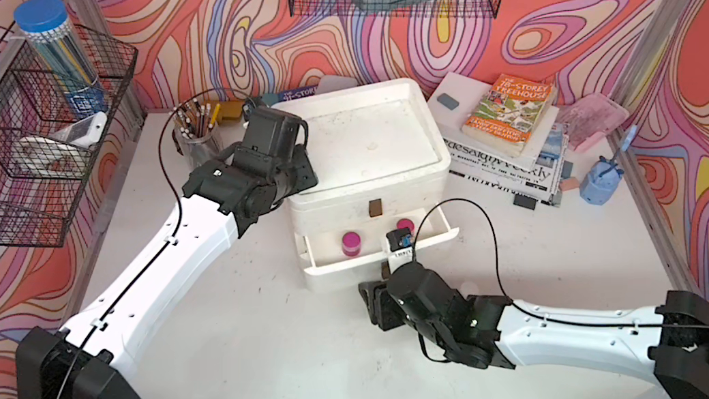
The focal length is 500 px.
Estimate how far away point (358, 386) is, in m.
0.830
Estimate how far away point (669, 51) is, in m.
1.064
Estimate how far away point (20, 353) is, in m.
0.414
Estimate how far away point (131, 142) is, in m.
1.193
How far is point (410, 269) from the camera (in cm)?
65.9
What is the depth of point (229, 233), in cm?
52.9
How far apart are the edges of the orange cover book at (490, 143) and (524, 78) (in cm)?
19.9
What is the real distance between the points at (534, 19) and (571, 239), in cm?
47.3
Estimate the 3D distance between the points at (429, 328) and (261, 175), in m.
0.304
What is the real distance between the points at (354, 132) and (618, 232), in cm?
60.3
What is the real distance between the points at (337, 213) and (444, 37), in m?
0.529
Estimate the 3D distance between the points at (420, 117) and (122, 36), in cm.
67.8
